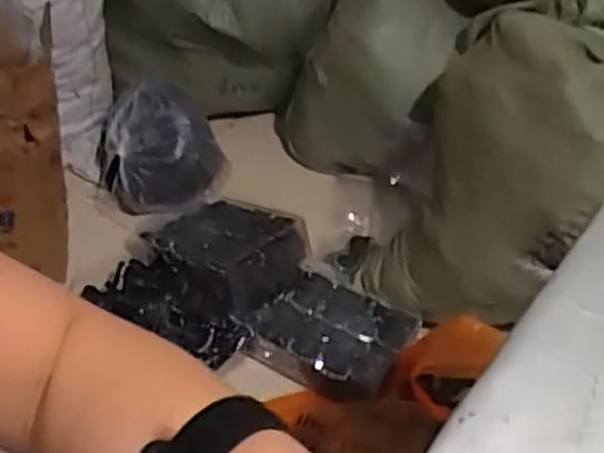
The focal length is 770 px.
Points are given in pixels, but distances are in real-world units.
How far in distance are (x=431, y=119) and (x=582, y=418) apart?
103.7cm

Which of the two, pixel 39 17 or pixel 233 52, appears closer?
pixel 39 17

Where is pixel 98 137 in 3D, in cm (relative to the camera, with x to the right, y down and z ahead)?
(-43.0, -18.8, 160.8)

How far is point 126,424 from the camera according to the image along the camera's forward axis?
28.1 cm

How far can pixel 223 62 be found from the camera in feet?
5.374

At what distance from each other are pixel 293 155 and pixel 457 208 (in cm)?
48.6

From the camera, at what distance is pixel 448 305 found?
4.348ft

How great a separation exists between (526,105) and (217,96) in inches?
29.78

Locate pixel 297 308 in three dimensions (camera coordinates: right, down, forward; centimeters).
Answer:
(-0.8, 13.7, 129.2)

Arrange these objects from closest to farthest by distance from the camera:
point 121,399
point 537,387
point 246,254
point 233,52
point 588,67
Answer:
1. point 121,399
2. point 537,387
3. point 588,67
4. point 246,254
5. point 233,52

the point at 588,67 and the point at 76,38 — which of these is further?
the point at 76,38

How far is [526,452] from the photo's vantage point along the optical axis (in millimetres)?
414

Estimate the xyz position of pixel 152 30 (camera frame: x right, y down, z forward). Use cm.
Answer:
(-31.4, -41.1, 160.9)

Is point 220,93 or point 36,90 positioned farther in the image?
point 220,93

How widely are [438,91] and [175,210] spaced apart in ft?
1.787

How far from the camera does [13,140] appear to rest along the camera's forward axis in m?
1.210

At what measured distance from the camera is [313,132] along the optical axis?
163.8 cm

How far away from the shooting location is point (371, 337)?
1.284 m

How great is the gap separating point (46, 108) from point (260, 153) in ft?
2.032

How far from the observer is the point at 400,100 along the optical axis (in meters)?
1.498

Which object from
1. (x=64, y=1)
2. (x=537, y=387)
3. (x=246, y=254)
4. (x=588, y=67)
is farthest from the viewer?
(x=64, y=1)

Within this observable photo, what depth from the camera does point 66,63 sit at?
1516 millimetres

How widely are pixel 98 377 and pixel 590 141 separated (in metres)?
0.932
